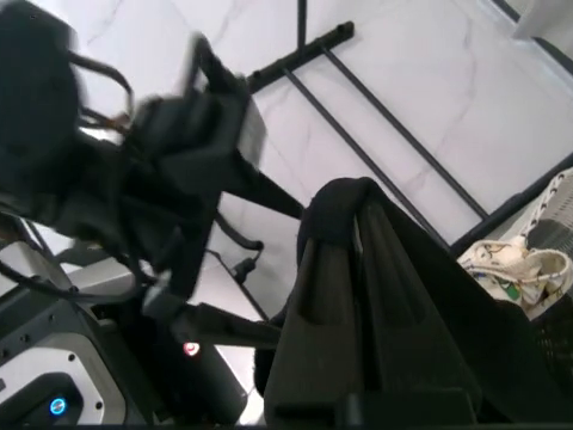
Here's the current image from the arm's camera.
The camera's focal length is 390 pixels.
**What distance separates the point at x=204, y=360 from the camera in cm?**
Around 65.8 centimetres.

**How far apart, point to point, are the point at x=271, y=59 and the point at x=433, y=228 in cm?**
Just about 69.5 centimetres.

**Would the point at x=433, y=228 be more than 50 centimetres from the camera in this shot?**
Yes.

